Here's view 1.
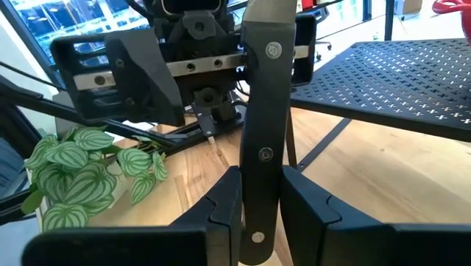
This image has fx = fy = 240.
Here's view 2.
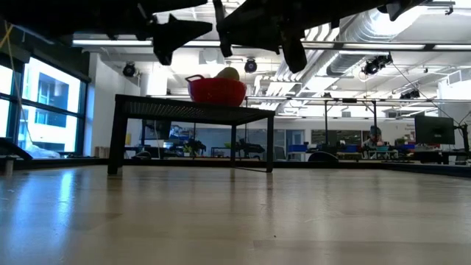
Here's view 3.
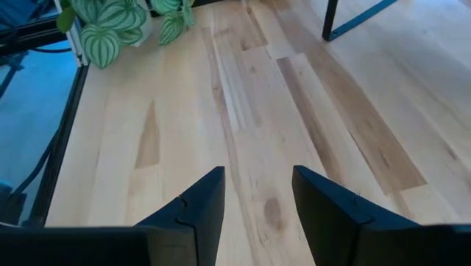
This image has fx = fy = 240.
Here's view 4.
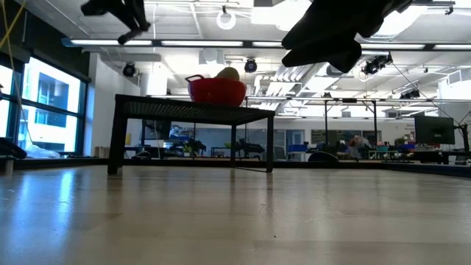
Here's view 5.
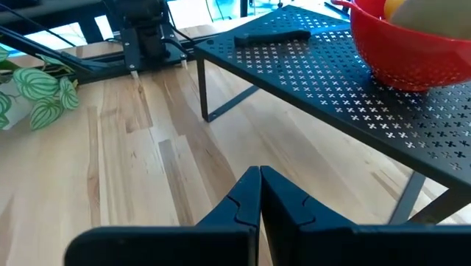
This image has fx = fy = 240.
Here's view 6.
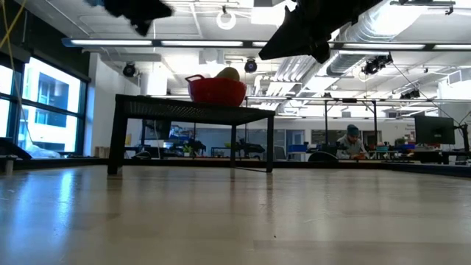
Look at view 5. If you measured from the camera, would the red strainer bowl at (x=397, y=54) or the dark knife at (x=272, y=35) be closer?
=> The closer one is the red strainer bowl.
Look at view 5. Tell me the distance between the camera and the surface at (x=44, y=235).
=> Maybe 27.9 cm.
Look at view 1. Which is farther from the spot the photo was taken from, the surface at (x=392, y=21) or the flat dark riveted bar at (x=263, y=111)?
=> The surface at (x=392, y=21), it's more distant.
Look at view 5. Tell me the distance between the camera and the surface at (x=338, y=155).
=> It's 36.5 cm away.
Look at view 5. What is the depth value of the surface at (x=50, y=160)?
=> Its depth is about 35.4 cm.
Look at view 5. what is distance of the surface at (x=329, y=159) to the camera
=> 35.9 cm from the camera.
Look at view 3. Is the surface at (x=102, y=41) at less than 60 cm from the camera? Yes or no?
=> yes
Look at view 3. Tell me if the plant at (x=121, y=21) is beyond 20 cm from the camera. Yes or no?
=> yes
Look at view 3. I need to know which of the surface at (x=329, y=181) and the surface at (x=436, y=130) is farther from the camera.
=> I'd go with the surface at (x=436, y=130).
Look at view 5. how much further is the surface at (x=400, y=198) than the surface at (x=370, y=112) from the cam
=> Estimated 8.8 cm.
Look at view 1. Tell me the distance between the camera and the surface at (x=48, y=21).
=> It's 280.2 cm away.
